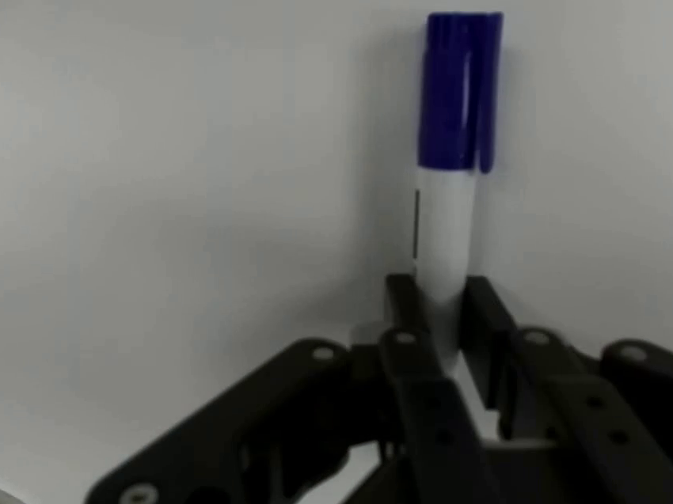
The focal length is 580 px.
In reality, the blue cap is 0.7 inches wide.
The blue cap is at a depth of 5.4 inches.
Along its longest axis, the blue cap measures 1.5 inches.
